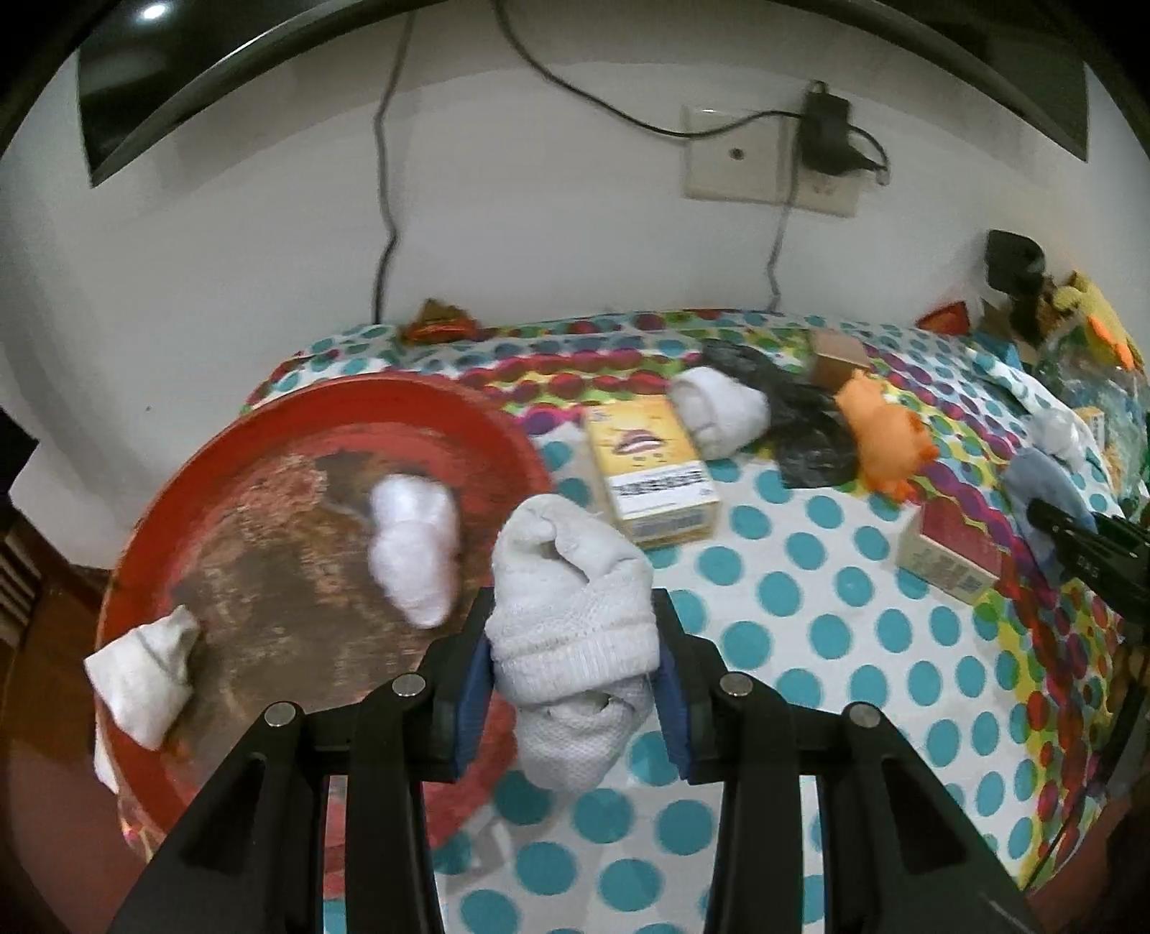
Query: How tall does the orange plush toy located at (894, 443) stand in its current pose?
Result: approximately 5 centimeters
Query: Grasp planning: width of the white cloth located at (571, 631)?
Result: approximately 4 centimeters
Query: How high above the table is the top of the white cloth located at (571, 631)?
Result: approximately 10 centimeters
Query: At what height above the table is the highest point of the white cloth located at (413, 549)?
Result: approximately 4 centimeters
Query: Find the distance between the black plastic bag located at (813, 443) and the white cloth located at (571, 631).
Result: approximately 22 centimeters
